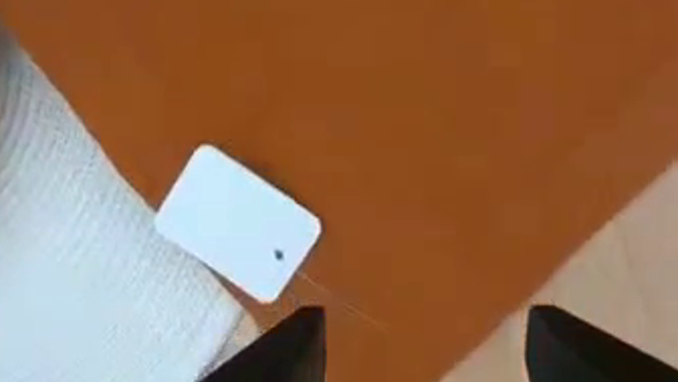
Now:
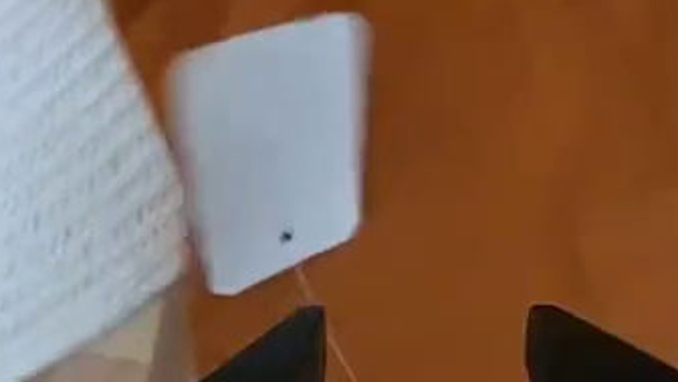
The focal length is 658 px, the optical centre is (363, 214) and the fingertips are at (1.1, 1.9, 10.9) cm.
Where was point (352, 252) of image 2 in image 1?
[324, 244]
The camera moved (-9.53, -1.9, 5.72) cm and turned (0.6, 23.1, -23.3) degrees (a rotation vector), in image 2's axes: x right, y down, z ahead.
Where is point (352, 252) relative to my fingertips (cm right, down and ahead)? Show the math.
Same point in image 1: (324, 244)
Lens distortion: small
Corrected for the turn = (324, 244) rotated by (-0.6, -23.1, 23.3) degrees = (31, 177)
Parallax in x = 31 - 352 = -321 px
Pixels from centre = 31 - 363 = -332 px
Depth = (focal length * move right - pixels from centre * move ahead) / parallax = (658 * (-9.53) - (-332) * 5.72) / (-321) = (-6270.74 - (-1899.04)) / (-321) = -4371.7 / (-321) = 13.6 cm
Right of the camera = (x - centre x) * depth / focal length = (352 - 363) * 13.6 / 658 = -0.2 cm
Down from the camera = (y - centre y) * depth / focal length = (252 - 214) * 13.6 / 658 = 0.8 cm
Offset = (right, down, depth) - fingertips = (-0.2, 0.8, 13.6) - (1.1, 1.9, 10.9) = (-1.3, -1.1, 2.7) cm
Between the fingers? no
